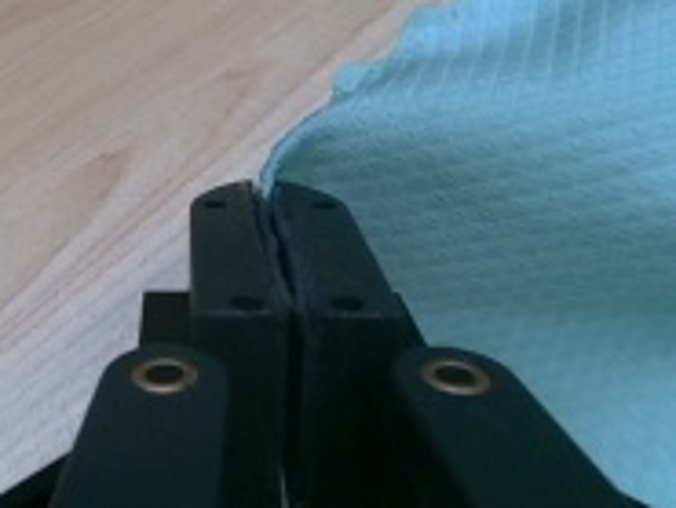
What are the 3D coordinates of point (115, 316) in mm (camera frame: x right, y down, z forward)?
(-45, 13, 157)

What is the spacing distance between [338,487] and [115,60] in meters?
0.136

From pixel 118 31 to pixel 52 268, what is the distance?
65 mm

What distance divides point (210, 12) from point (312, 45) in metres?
0.028

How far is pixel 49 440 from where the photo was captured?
14.7cm

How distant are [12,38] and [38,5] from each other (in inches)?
0.46

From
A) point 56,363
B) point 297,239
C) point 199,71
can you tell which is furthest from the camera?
point 199,71

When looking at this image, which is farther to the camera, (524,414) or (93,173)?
(93,173)

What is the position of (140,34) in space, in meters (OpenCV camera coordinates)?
(-0.048, -0.054, 0.188)

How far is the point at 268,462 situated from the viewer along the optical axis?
3.17 inches

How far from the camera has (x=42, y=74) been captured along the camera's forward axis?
18.3 cm

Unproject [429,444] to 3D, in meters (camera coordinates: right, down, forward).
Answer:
(0.007, 0.015, 0.067)

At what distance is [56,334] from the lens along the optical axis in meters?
0.156

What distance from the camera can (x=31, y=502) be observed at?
0.065 m

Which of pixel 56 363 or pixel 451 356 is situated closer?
pixel 451 356

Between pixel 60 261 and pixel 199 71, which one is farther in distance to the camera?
pixel 199 71

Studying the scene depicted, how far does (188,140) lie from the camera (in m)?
0.175

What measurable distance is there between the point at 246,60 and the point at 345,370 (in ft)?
0.396

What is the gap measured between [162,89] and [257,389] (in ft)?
0.386

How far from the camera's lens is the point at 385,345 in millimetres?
81

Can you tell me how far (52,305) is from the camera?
159 millimetres

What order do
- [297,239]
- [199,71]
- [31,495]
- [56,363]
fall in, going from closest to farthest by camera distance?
[31,495] < [297,239] < [56,363] < [199,71]

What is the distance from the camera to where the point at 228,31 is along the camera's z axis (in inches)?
7.39
